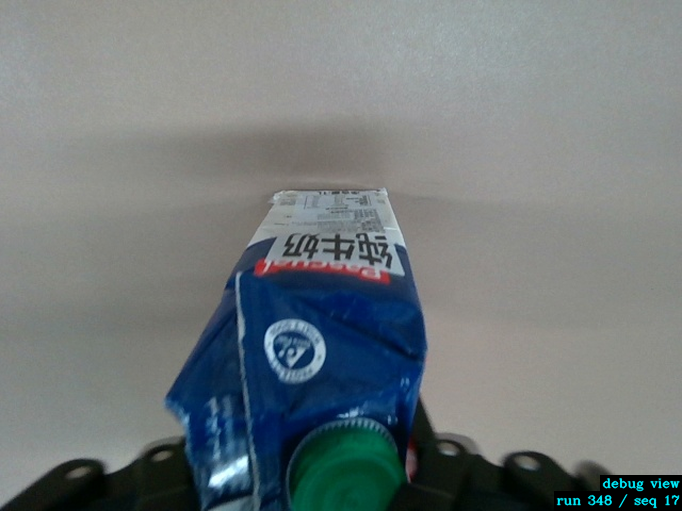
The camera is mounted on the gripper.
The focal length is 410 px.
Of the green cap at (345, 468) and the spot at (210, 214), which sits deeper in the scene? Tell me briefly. The spot at (210, 214) is farther.
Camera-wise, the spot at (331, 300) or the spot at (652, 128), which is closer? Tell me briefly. Closer: the spot at (331, 300)
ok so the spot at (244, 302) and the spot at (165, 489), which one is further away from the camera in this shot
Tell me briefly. The spot at (244, 302) is further away.
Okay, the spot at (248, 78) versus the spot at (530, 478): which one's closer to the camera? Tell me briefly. Going with the spot at (530, 478).
